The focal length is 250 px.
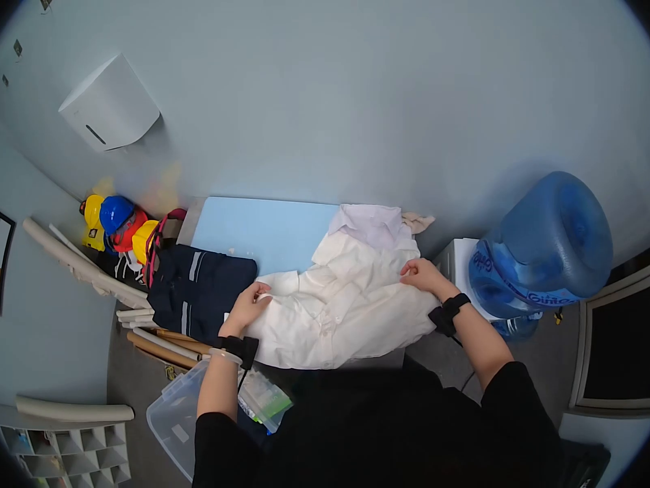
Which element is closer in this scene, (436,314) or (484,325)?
(484,325)

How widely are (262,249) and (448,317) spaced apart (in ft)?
1.821

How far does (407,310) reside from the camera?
1.708 feet

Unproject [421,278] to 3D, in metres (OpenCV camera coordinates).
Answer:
(0.208, 0.075, 0.506)

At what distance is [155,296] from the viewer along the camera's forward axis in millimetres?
691

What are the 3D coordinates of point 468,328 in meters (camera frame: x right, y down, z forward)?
(0.253, 0.152, 0.372)

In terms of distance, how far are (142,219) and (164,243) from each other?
479mm

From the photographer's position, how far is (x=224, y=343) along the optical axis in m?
0.665

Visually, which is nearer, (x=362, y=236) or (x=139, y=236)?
(x=362, y=236)

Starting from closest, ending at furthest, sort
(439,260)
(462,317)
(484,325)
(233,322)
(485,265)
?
(484,325), (462,317), (233,322), (485,265), (439,260)

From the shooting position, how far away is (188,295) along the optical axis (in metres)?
0.658

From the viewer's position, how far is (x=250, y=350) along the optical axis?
458mm

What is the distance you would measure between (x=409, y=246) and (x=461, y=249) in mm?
182

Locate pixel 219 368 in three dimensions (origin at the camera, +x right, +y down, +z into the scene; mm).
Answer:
(-180, 216, 365)

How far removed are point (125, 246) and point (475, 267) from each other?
1630 millimetres

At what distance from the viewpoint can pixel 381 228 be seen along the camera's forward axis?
0.704 m

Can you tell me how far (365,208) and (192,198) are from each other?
2.180 feet

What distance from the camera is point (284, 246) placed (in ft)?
2.462

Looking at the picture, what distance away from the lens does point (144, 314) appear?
4.570ft

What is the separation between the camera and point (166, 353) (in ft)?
4.161

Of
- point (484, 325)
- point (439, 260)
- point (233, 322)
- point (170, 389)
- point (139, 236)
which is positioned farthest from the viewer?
point (139, 236)

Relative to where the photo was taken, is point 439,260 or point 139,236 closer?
point 439,260

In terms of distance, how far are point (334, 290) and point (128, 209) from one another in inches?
46.48
